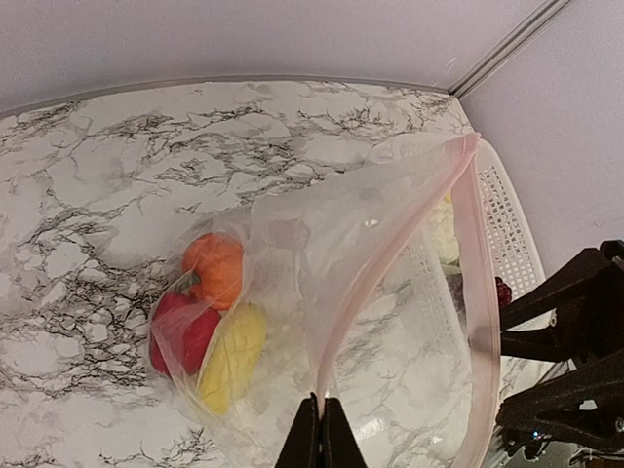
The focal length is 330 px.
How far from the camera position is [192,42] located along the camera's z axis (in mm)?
405

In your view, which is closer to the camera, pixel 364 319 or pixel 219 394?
pixel 219 394

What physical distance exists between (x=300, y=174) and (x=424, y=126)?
32.6cm

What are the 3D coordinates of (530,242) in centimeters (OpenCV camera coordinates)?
(37.6, 0.3, 50.0)

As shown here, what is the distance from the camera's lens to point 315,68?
1.832ft

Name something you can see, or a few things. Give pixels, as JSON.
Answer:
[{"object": "orange fruit", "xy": [214, 268]}, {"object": "pink zipper", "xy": [471, 244]}]

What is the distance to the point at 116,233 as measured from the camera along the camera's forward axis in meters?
0.350

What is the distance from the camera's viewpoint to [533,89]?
0.580 m

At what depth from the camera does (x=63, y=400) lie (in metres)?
0.265

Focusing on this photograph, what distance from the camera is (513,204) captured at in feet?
1.709

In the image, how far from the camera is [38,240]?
304 mm

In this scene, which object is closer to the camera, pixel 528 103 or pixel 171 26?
pixel 171 26

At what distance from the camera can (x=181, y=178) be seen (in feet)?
1.325

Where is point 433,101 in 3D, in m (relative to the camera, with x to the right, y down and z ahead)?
(0.265, -0.319, 0.682)

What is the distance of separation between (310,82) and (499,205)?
412 millimetres

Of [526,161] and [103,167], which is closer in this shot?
[103,167]

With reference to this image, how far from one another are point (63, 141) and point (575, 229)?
37.26 inches

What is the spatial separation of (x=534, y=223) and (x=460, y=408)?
18.14 inches
